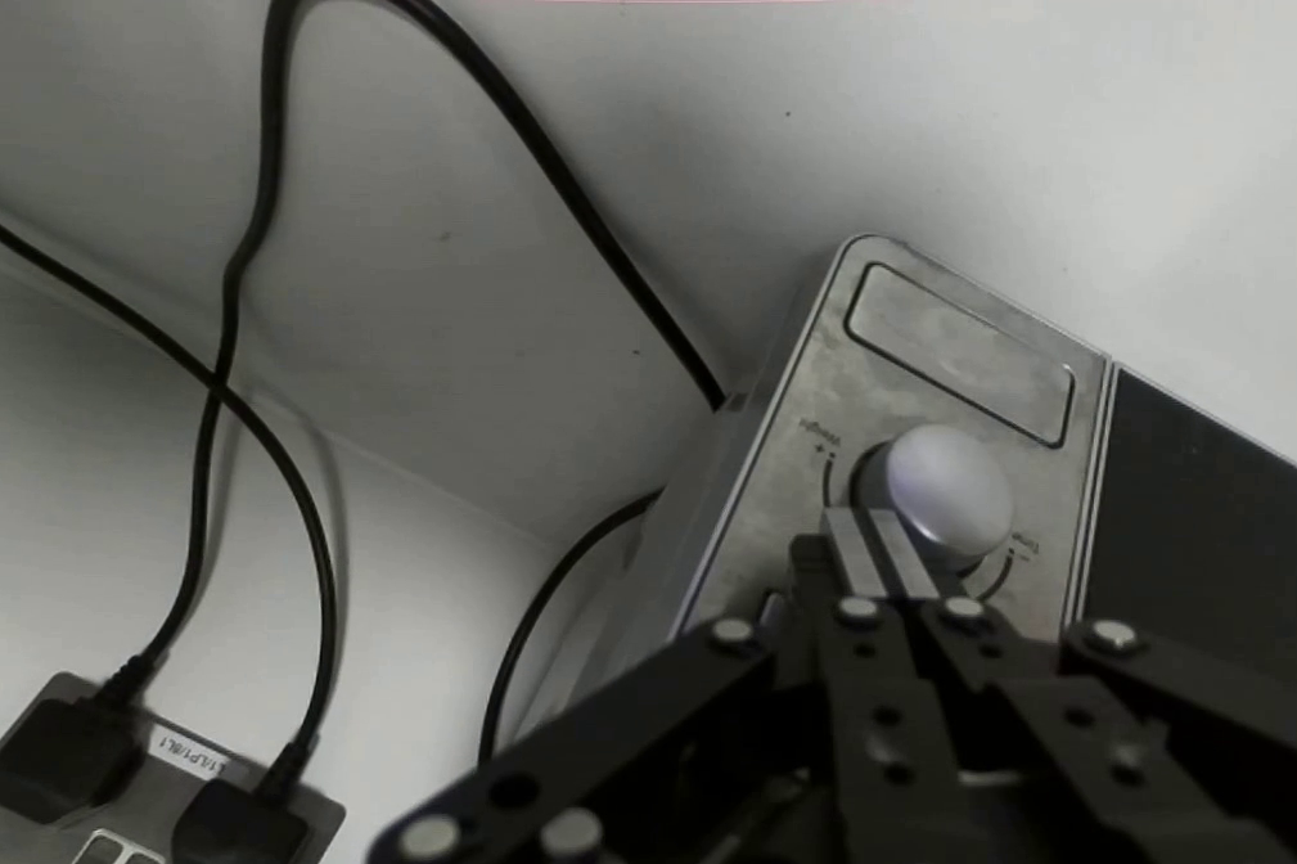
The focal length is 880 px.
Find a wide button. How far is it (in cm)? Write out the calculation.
Location: (960, 355)
Endpoints: (855, 294), (1066, 411)
Size in pixels = √((1066 - 855)² + (411 - 294)²) = 241 px
Actual size ≈ 6.0 cm
Distance = focal length × actual size / size in pixels = 880 × 6.0 / 241 = 21.9 cm
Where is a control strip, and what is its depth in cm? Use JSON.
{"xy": [886, 397], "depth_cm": 20.0}
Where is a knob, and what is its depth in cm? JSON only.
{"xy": [949, 490], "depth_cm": 17.9}
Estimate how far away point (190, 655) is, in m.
0.414
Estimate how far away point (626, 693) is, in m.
0.106
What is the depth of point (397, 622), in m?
0.448
